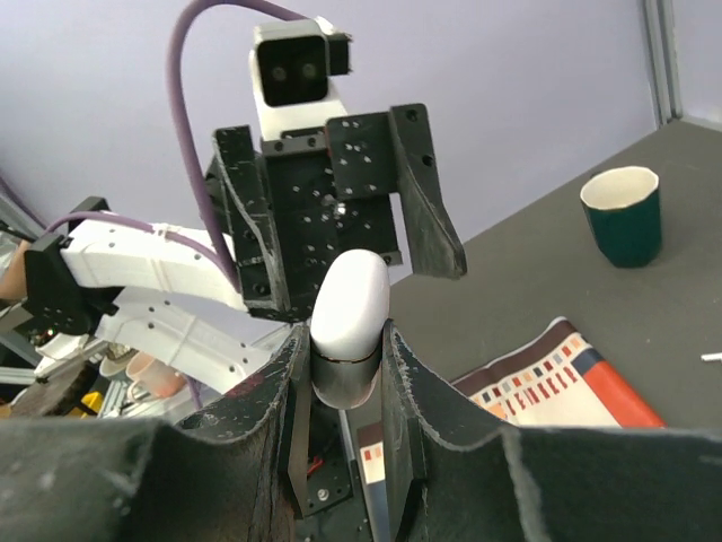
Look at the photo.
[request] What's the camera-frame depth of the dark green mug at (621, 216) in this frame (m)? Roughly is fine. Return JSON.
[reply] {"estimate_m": 0.52}
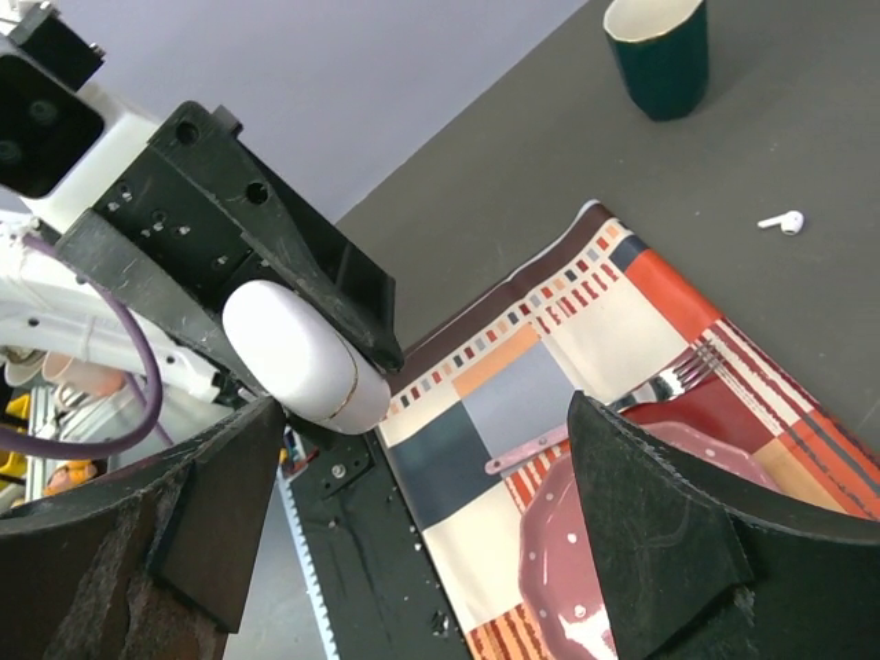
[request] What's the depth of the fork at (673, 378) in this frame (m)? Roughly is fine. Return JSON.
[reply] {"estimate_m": 0.43}
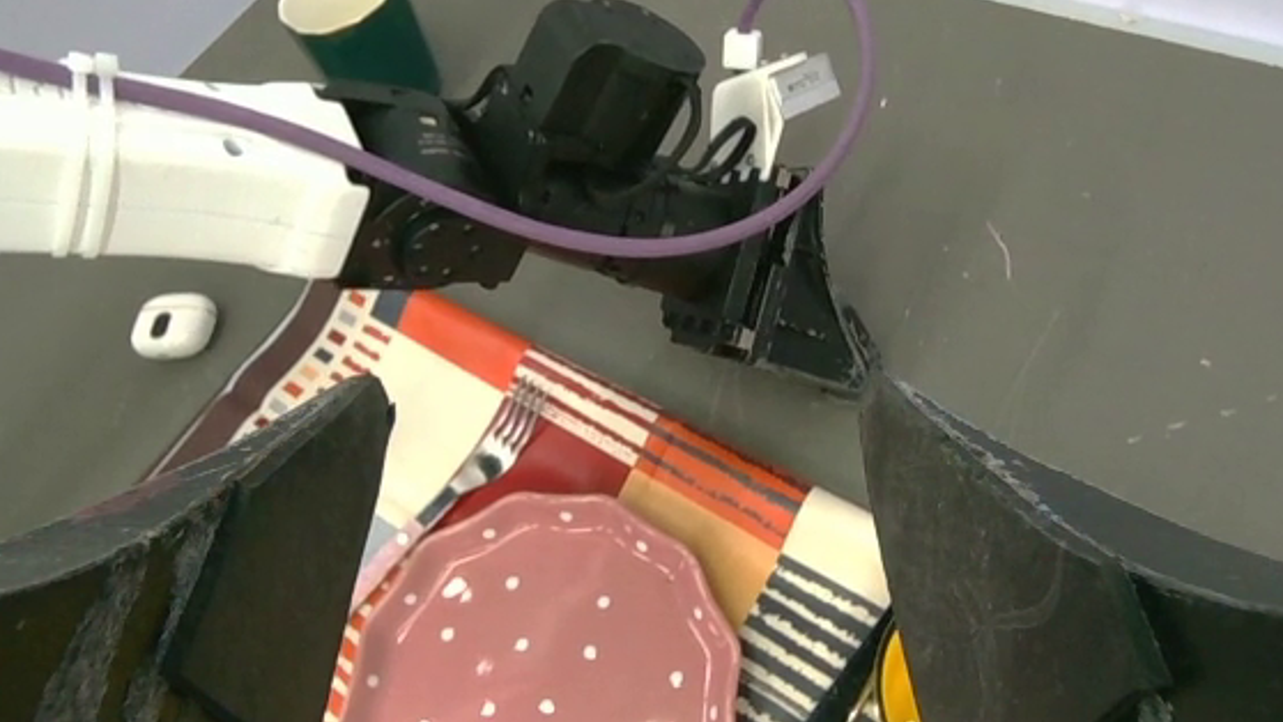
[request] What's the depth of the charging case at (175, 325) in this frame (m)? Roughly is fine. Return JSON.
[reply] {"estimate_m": 0.59}
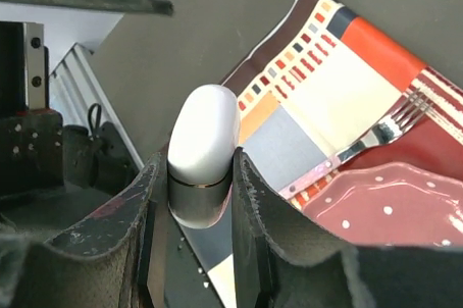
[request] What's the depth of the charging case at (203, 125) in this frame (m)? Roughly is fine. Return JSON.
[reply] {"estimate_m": 0.13}
